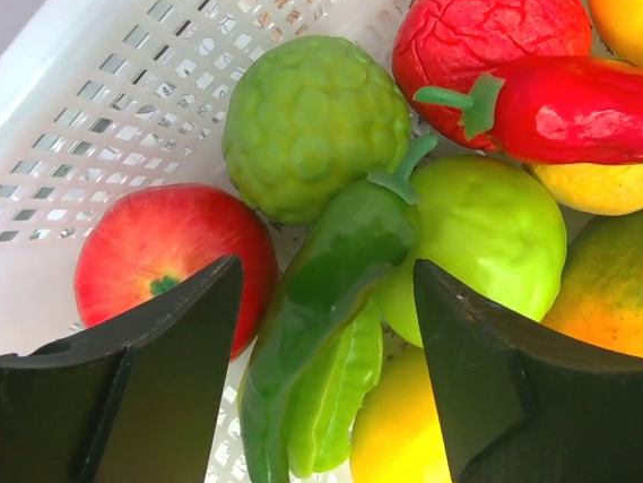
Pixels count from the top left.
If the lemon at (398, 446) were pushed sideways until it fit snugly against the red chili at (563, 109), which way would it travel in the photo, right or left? right
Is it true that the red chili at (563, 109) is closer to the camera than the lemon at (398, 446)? yes
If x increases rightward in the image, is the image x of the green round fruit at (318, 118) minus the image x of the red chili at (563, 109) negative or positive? negative
